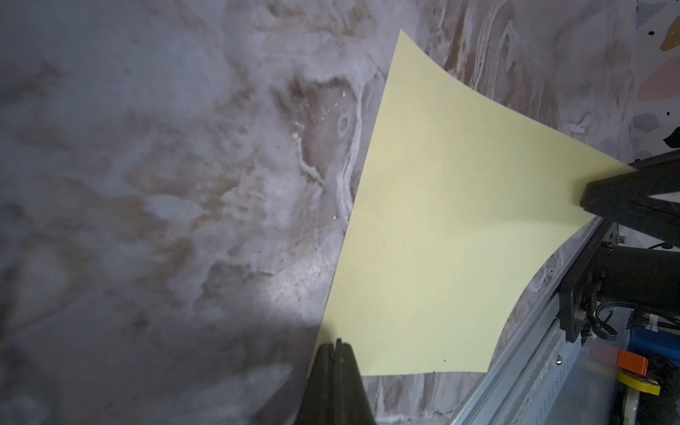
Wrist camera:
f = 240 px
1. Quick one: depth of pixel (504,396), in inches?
7.6 in
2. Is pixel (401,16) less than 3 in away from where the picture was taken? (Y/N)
N
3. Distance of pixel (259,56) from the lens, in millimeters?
75 mm
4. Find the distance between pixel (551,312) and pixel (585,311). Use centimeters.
4.9 cm
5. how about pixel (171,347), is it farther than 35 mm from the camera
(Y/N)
Y
